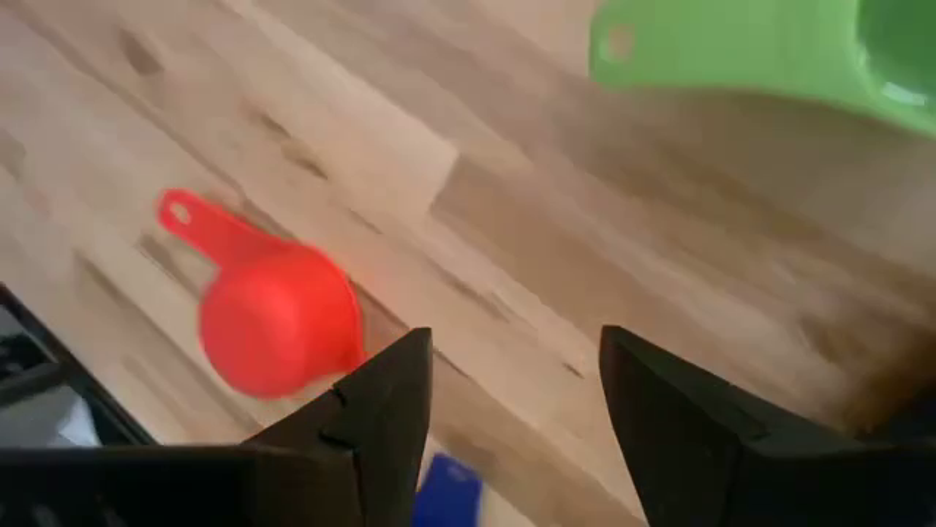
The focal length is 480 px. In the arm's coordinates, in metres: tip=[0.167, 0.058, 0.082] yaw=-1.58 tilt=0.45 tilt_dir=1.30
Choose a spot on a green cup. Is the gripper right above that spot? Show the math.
Green cup: at (761, 53)
Spot straight below the gripper: (604, 256)
Error right in the picture: about 0.045 m
Error up in the picture: about 0.069 m
Picture right, in the arm's axes = (cos(yaw), sin(yaw)) = (cos(-1.58), sin(-1.58)) = (-0.009, -1.000)
Picture up, in the arm's axes = (-sin(yaw), cos(yaw)) = (1.000, -0.009)
Move = error right * picture right + error up * picture up = 0.045 * (-0.009, -1.000) + 0.069 * (1.000, -0.009) = (0.069, -0.046) m
Target = tip + move = (0.167, 0.058) + (0.069, -0.046) = (0.236, 0.012) m
Length of the move = sqrt(0.069^2 + (-0.046)^2) = 0.083 m
Lined up (within 0.02 m)? 0.083 >= 0.02, so no
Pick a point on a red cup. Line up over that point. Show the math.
Red cup: at (278, 316)
Spot straight below the gripper: (604, 256)
Error right in the picture: about -0.134 m
Error up in the picture: about -0.031 m
Picture right, in the arm's axes = (cos(yaw), sin(yaw)) = (cos(-1.58), sin(-1.58)) = (-0.009, -1.000)
Picture up, in the arm's axes = (-sin(yaw), cos(yaw)) = (1.000, -0.009)
Move = error right * picture right + error up * picture up = -0.134 * (-0.009, -1.000) + (-0.031) * (1.000, -0.009) = (-0.030, 0.134) m
Target = tip + move = (0.167, 0.058) + (-0.030, 0.134) = (0.137, 0.192) m
Length of the move = sqrt((-0.030)^2 + 0.134^2) = 0.137 m
Lined up before the move (within 0.02 m)? 0.137 >= 0.02, so no
